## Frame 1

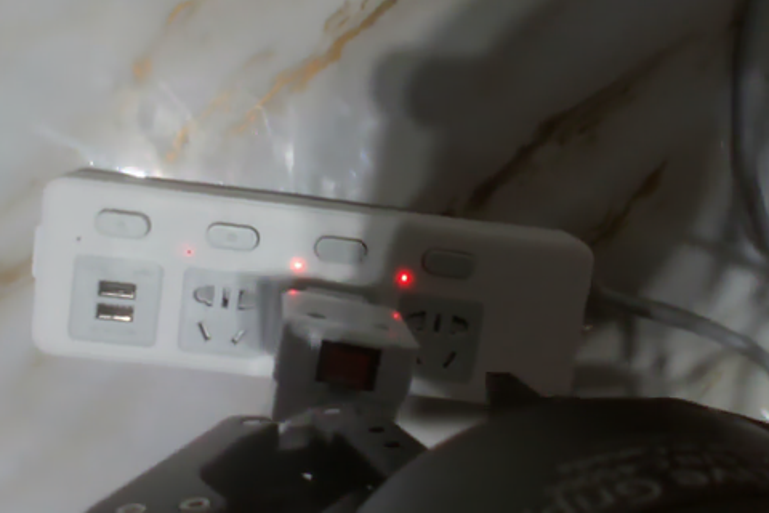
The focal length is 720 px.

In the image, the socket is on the left.
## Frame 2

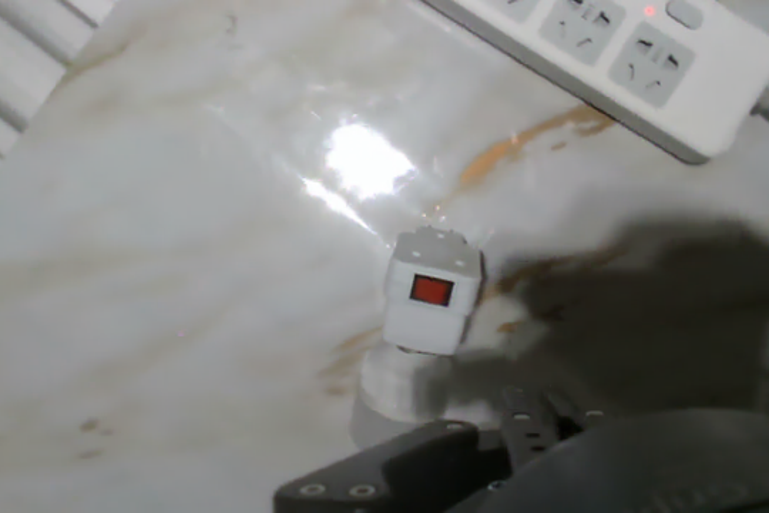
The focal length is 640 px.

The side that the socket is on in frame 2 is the right.
